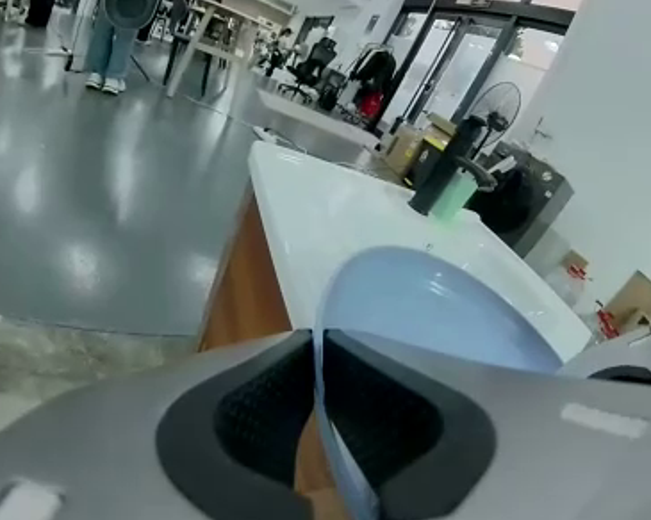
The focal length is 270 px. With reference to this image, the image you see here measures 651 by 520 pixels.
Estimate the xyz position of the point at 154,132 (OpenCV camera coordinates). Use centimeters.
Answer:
(-86.6, -60.5, 109.9)

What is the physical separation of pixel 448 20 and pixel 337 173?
449.2cm

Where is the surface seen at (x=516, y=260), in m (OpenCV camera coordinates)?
(0.428, 0.018, 0.541)

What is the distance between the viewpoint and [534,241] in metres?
1.77

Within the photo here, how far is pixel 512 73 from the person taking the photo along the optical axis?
7.293ft

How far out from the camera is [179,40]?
1.34 meters

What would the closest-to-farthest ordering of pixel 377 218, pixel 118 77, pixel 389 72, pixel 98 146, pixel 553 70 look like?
pixel 377 218
pixel 98 146
pixel 118 77
pixel 553 70
pixel 389 72

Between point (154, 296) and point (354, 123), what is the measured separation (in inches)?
154.20

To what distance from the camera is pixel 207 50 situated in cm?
130.1

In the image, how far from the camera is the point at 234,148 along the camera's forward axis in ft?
4.52

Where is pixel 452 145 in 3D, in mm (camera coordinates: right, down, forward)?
(212, -183, 392)

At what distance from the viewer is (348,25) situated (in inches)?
154.72

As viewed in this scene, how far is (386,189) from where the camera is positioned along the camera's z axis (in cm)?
45.2

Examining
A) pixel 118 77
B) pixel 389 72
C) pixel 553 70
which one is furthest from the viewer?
pixel 389 72

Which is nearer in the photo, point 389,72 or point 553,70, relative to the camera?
point 553,70

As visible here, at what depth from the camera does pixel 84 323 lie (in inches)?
18.28

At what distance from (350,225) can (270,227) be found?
0.10 m

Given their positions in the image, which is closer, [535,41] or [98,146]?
[98,146]

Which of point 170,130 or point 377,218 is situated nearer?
point 377,218

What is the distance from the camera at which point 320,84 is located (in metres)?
3.82

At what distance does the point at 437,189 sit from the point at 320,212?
25.4 cm

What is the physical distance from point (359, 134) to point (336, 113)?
2.716ft

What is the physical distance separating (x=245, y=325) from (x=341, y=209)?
0.19m
